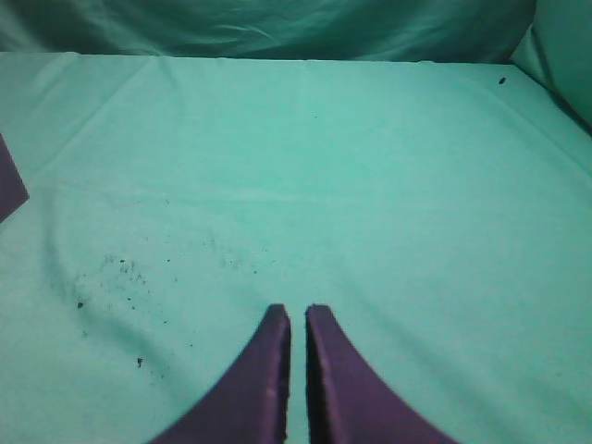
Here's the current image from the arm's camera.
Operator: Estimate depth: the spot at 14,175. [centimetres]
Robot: 38.0cm
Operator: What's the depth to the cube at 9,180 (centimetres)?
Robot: 37.5cm
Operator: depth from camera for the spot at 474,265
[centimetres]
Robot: 32.2cm
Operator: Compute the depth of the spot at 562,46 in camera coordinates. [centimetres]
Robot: 52.4cm
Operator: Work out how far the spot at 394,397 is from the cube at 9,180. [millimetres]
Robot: 394mm
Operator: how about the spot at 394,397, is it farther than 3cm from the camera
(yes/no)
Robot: Yes
